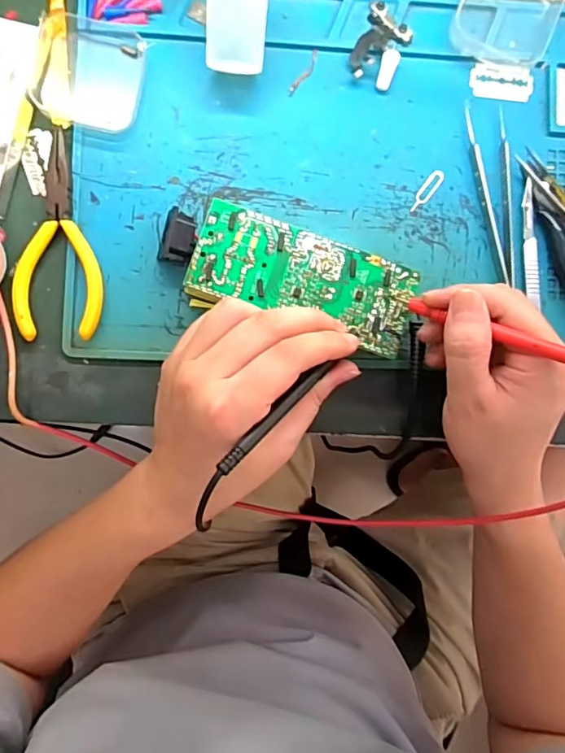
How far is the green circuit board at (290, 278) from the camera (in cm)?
31.9
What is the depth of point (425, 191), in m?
0.339
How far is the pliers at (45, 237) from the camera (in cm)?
31.7
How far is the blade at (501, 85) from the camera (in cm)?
34.9
